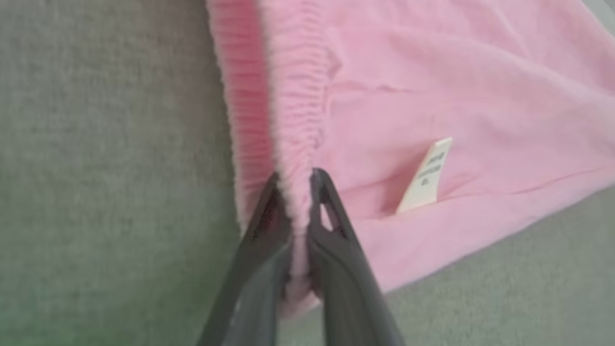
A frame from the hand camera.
distance camera to the surface at column 198, row 172 (cm) = 10.0
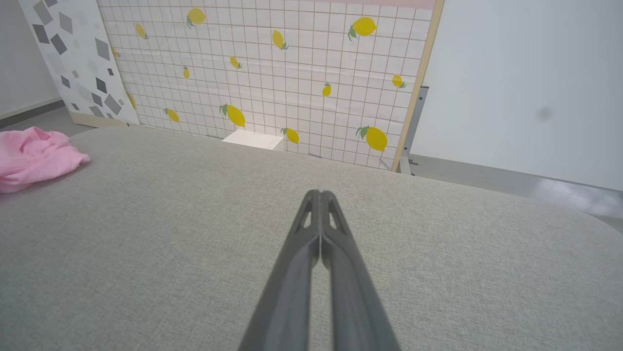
distance camera to the surface at column 282, row 234 (cm) = 28.2
